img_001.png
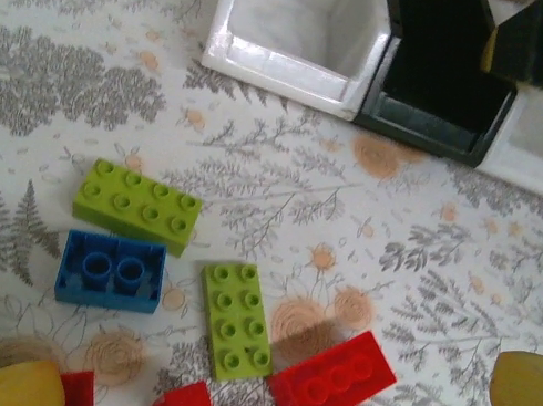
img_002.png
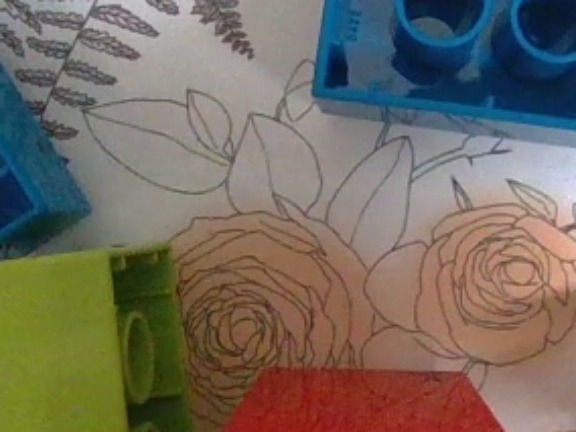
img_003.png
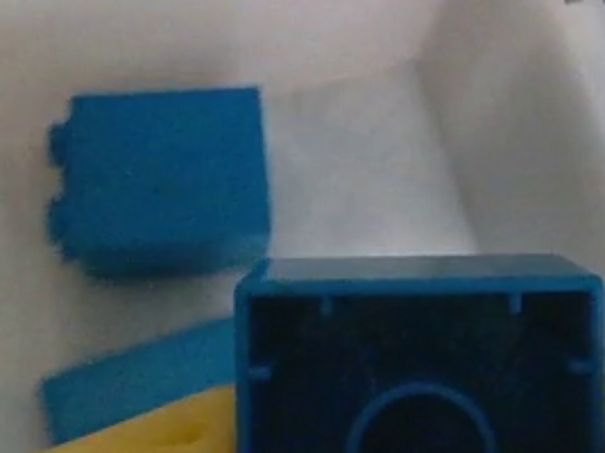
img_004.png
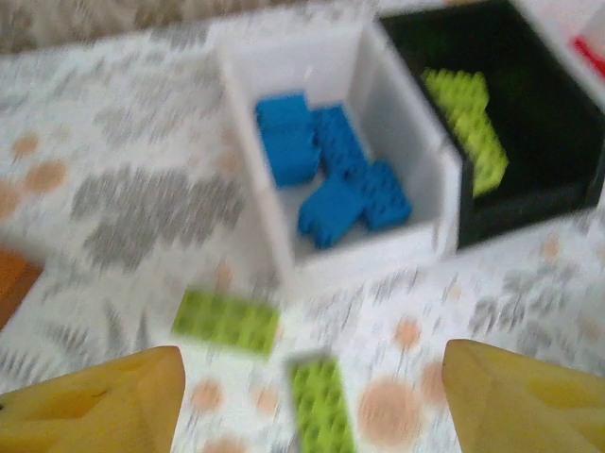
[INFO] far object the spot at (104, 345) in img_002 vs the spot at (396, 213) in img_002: The spot at (396, 213) in img_002
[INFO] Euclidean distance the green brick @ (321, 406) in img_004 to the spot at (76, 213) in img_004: 22.6 cm
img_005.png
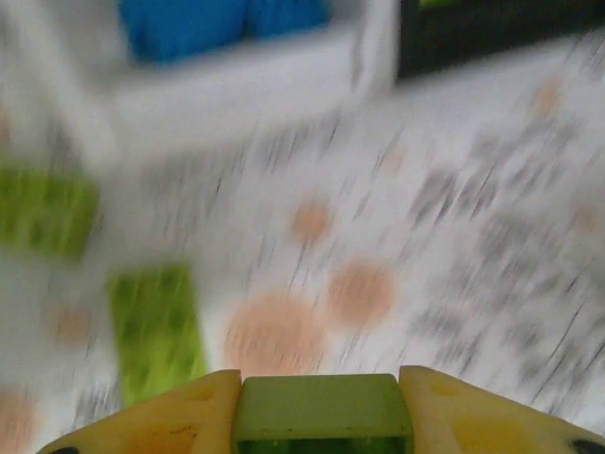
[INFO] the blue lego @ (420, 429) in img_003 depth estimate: 8.3 cm
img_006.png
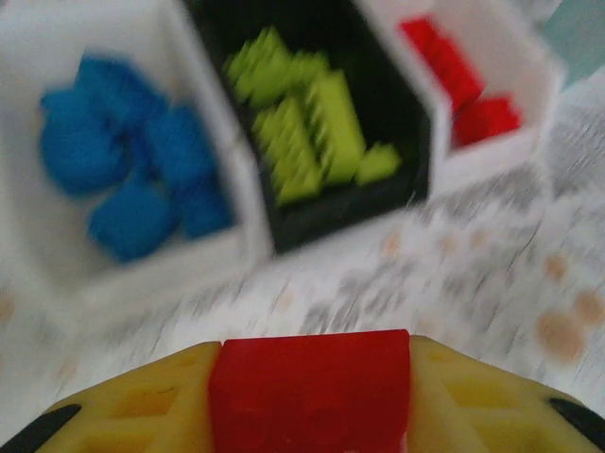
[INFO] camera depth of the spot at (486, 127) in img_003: 18.6 cm
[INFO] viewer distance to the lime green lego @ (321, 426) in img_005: 7.4 cm
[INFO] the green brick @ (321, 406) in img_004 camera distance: 22.3 cm
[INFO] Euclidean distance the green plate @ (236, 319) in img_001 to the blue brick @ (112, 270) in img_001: 7.0 cm
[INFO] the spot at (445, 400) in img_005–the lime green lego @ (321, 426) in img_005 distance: 2.1 cm
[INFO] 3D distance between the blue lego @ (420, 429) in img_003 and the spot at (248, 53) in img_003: 12.3 cm
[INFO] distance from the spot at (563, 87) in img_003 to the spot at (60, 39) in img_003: 9.3 cm
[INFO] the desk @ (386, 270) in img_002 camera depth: 12.8 cm
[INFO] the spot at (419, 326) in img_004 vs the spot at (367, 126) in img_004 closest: The spot at (419, 326) in img_004
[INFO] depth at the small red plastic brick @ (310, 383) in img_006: 7.7 cm
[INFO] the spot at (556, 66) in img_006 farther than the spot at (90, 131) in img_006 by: 3.5 cm
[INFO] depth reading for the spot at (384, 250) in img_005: 20.2 cm
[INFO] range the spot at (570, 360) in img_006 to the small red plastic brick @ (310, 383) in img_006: 27.6 cm
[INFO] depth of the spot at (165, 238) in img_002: 13.1 cm
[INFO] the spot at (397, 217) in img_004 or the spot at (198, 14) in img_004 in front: The spot at (397, 217) in img_004
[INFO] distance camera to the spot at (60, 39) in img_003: 16.6 cm
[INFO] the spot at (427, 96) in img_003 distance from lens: 21.4 cm
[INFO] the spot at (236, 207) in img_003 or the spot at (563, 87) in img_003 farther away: The spot at (236, 207) in img_003
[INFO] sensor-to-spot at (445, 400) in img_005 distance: 7.5 cm
